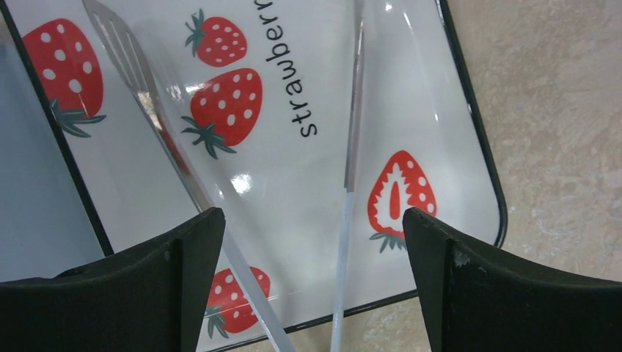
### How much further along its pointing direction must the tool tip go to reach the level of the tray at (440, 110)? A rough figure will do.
Still 8 centimeters.

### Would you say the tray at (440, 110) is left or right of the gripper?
My answer: right.

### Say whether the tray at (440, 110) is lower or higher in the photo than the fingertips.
The tray at (440, 110) is higher in the photo.

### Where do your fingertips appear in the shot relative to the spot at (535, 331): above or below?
In the shot, the fingertips are above the spot at (535, 331).

